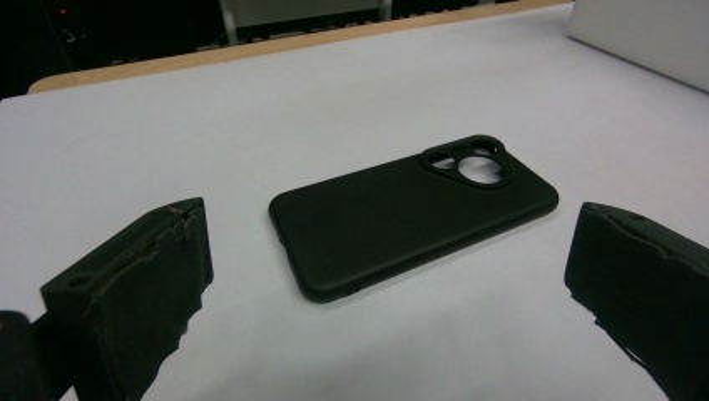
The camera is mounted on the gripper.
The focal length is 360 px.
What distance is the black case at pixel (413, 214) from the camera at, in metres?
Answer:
About 0.202 metres from the camera.
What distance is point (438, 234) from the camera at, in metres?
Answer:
About 0.192 metres from the camera.
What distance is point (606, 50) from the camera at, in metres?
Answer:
About 0.397 metres from the camera.
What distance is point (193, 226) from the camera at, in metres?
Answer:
About 0.081 metres from the camera.
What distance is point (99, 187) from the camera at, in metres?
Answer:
About 0.230 metres from the camera.
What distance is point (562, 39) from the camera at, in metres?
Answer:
About 0.433 metres from the camera.
